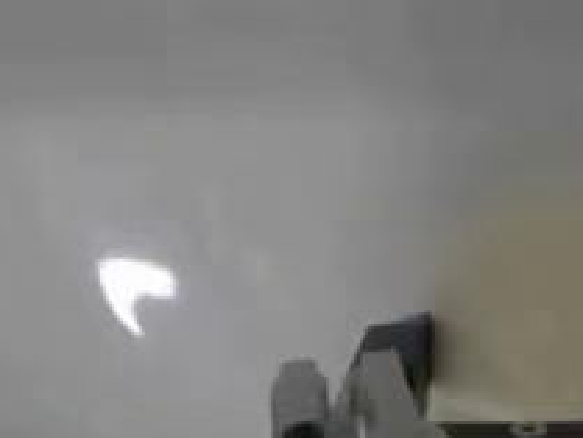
The camera depth at the point at (x=230, y=386) is 24.4 centimeters.
The Euclidean distance from the point at (x=483, y=12) to the point at (x=207, y=322) measures 10.2 centimeters.
The estimated depth of the point at (x=581, y=93) from the camera is 22.5 centimeters.
The distance between the camera and the point at (x=470, y=118) comes out to 22.8 centimeters.
